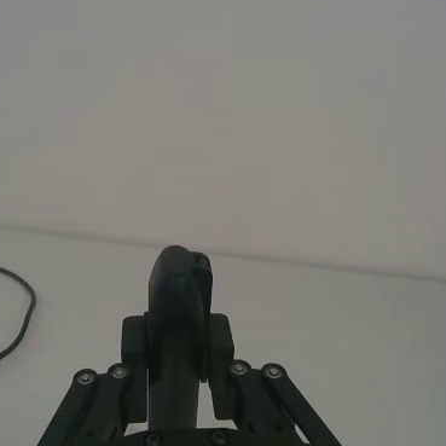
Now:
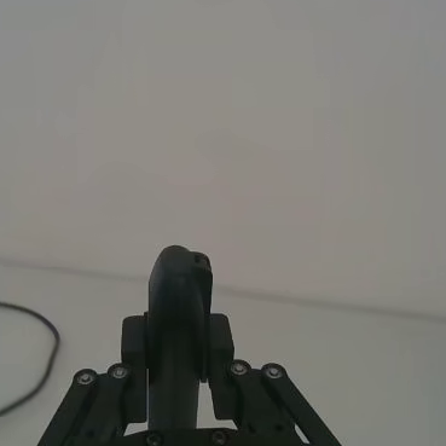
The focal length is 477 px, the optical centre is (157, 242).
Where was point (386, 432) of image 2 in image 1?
[365, 385]
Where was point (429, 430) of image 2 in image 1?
[408, 383]
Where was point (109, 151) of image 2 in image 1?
[87, 107]
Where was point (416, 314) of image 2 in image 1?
[396, 274]
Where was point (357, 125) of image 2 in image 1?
[341, 78]
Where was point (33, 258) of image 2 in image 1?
[9, 219]
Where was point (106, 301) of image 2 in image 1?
[85, 261]
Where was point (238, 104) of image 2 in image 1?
[221, 56]
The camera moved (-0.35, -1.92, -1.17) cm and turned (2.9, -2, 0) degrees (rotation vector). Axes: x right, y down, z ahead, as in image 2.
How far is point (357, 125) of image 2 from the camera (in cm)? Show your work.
Match in image 1: (341, 78)
Lens distortion: small
Without the rotation = (341, 78) rotated by (-2.9, 2, 0) degrees = (357, 102)
Shift in y = 102 - 125 = -23 px
Pixels from centre = 102 - 242 = -140 px
Depth = (focal length · move down - pixels from centre · move ahead) / shift = (477 · (-1.92) - (-140) · (-1.17)) / (-23) = (-915.84 - 163.8) / (-23) = -1079.64 / (-23) = 46.9 cm
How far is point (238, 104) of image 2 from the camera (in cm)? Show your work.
Match in image 1: (221, 56)
Lens distortion: small
Without the rotation = (221, 56) rotated by (-2.9, 2, 0) degrees = (237, 82)
Shift in y = 82 - 104 = -22 px
Pixels from centre = 82 - 242 = -160 px
Depth = (focal length · move down - pixels from centre · move ahead) / shift = (477 · (-1.92) - (-160) · (-1.17)) / (-22) = (-915.84 - 187.2) / (-22) = -1103.04 / (-22) = 50.1 cm
